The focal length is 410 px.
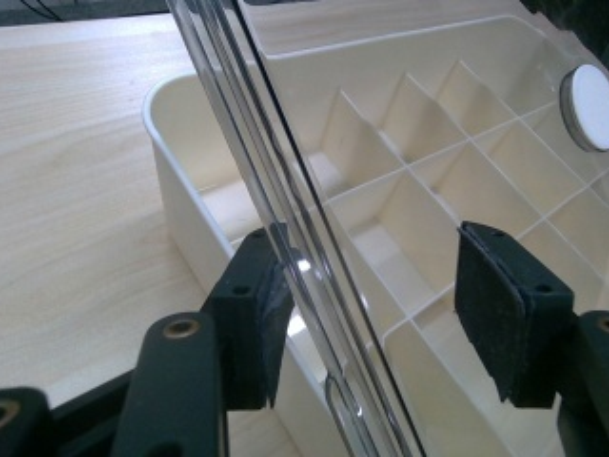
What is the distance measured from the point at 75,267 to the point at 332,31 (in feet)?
0.924

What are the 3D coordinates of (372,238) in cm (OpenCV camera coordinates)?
(4.1, 0.6, 24.4)

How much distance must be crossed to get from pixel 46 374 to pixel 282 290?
0.465 ft

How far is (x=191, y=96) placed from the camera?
18.1 centimetres

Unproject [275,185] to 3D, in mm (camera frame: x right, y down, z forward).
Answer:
(-5, -8, 74)

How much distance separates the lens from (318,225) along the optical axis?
0.075 metres

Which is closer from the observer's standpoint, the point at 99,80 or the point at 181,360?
the point at 181,360

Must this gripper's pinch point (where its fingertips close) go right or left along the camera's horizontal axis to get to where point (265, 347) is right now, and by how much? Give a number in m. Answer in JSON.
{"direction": "left", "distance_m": 0.025}

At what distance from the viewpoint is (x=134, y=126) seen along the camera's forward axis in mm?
250

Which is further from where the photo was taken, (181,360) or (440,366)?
(440,366)

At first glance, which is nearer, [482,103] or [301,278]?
[301,278]

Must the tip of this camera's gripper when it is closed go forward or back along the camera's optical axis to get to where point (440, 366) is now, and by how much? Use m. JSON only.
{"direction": "forward", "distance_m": 0.051}

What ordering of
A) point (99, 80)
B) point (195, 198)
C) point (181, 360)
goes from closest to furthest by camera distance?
point (181, 360) → point (195, 198) → point (99, 80)

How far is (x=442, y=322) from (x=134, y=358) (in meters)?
0.155

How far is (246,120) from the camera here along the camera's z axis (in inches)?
2.88

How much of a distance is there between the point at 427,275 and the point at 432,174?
0.062 meters

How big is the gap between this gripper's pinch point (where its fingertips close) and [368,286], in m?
0.074

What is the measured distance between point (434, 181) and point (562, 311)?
0.665 feet

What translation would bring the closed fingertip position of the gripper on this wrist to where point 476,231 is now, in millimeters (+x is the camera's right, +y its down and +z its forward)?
(21, -7, -21)

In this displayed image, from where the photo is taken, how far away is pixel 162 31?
0.988 ft

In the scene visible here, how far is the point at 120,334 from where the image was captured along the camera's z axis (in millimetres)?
189

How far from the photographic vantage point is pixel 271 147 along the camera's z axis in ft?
0.240

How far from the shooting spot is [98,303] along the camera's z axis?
0.193m

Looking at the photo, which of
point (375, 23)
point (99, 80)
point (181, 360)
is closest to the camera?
point (181, 360)

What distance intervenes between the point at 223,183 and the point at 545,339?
196 mm

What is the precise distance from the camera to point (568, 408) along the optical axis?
66 mm

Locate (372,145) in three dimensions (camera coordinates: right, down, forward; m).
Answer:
(0.038, -0.047, 0.231)
